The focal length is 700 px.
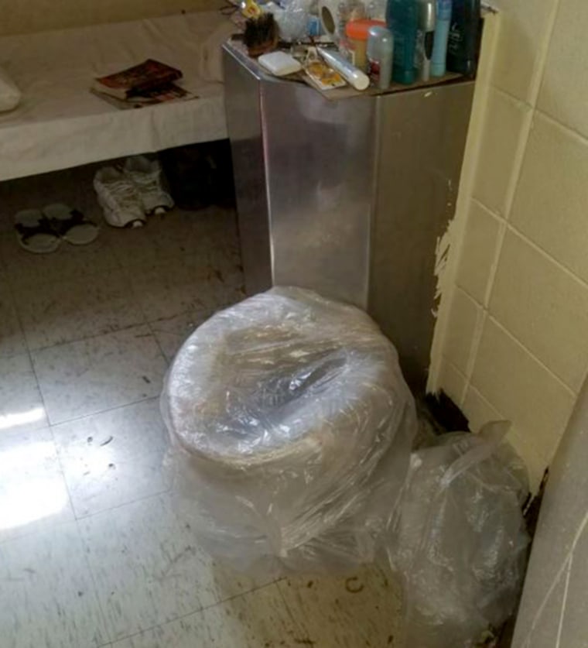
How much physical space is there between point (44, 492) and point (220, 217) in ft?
3.74

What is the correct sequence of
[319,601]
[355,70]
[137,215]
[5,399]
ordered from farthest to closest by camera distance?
[137,215] → [5,399] → [319,601] → [355,70]

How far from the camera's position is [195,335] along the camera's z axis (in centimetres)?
136

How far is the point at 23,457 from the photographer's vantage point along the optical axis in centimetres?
159

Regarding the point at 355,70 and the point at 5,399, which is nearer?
the point at 355,70

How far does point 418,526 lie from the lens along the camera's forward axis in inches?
50.3

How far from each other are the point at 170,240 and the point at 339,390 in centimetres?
120

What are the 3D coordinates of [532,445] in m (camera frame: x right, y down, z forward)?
(0.45, 0.23, 1.33)

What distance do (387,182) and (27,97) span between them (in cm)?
132

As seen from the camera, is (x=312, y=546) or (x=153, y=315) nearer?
(x=312, y=546)

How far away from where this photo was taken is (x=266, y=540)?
1.30 metres

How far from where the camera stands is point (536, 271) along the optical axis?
1197 millimetres

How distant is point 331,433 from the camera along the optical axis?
3.83 feet

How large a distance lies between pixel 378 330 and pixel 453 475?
1.01 ft

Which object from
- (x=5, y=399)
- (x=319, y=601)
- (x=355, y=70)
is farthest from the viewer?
(x=5, y=399)

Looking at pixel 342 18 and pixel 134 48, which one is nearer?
pixel 342 18

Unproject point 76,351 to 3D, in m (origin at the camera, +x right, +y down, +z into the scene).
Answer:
(-0.57, 0.07, 1.86)

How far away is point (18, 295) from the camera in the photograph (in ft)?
6.71

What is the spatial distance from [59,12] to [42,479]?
180 centimetres

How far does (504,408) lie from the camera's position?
4.59 ft

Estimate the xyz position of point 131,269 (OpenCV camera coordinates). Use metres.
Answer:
(-0.50, -0.17, 2.15)

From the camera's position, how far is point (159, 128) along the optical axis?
2035mm

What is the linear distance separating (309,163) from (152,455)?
76cm
